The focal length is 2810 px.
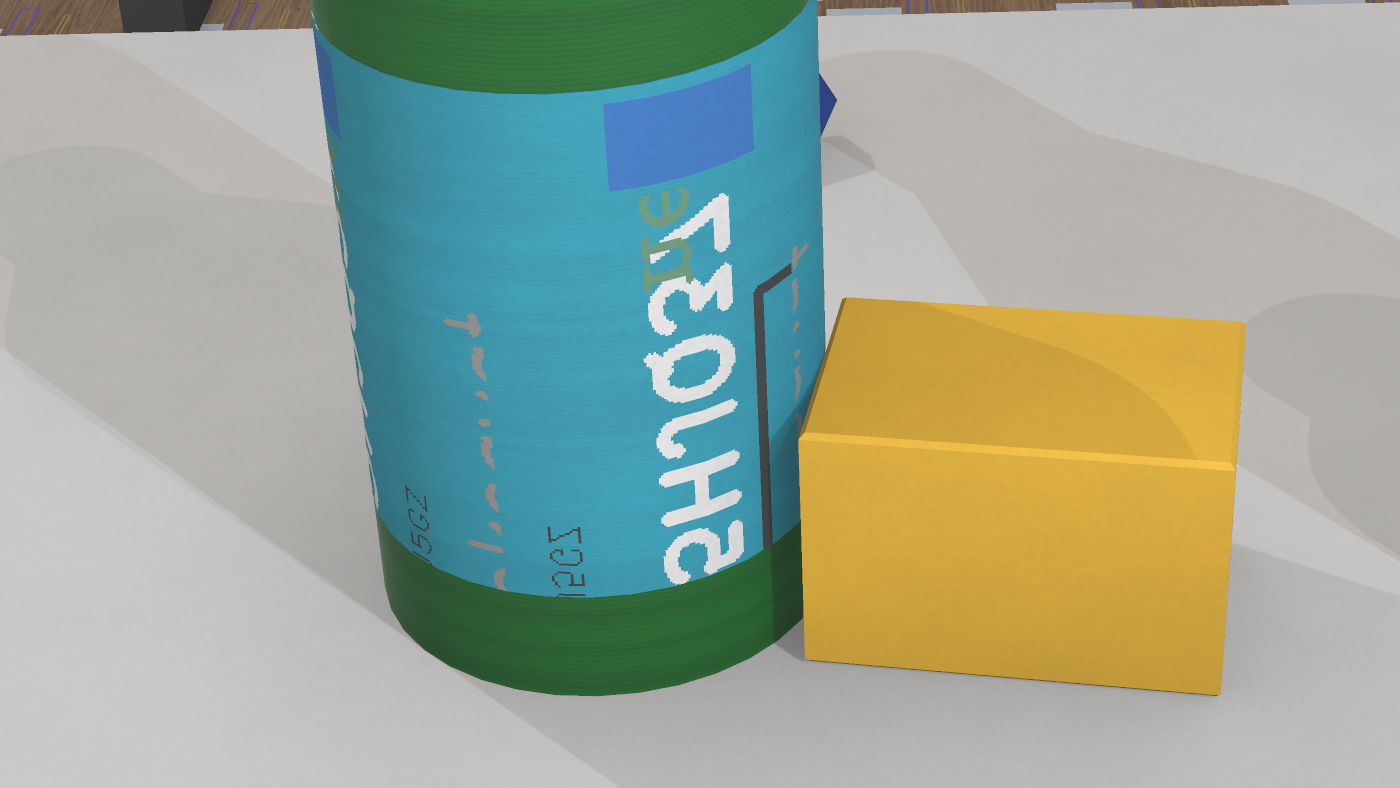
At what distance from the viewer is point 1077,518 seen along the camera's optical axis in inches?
12.91

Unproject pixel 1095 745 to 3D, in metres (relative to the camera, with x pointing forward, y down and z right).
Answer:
(0.332, 0.042, 0.047)

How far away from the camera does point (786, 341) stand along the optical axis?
33.2cm

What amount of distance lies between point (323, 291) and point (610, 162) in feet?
0.446

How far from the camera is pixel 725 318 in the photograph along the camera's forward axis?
1.056ft

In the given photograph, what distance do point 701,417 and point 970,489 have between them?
0.107 ft

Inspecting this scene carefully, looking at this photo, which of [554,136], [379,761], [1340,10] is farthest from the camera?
[1340,10]

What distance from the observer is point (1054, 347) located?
1.128ft

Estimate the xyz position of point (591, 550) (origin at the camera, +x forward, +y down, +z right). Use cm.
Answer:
(33.2, 1.9, -1.3)

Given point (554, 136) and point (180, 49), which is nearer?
point (554, 136)

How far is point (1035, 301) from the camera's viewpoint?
0.420 m

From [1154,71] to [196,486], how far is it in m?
0.190

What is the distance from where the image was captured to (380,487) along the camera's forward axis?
348 mm

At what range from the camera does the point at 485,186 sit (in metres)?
0.308

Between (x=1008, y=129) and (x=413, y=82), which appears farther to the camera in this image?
(x=1008, y=129)

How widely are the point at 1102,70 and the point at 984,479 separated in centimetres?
17.6

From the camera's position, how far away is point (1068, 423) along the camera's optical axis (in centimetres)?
32.9

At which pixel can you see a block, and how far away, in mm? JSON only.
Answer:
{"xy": [1022, 493], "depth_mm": 328}
